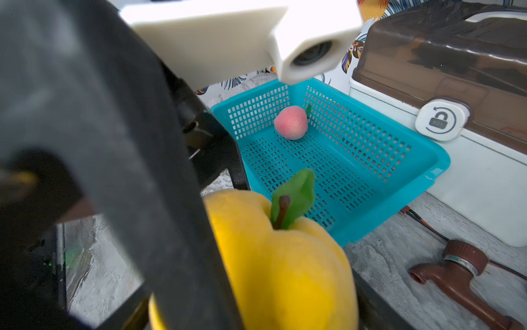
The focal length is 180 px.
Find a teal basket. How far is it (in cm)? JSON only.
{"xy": [376, 164], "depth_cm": 34.4}
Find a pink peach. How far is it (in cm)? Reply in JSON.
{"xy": [291, 119], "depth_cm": 41.8}
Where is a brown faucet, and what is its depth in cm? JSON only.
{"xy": [464, 264], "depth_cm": 23.4}
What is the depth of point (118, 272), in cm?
31.3
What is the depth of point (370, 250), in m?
0.29
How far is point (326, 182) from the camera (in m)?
0.37
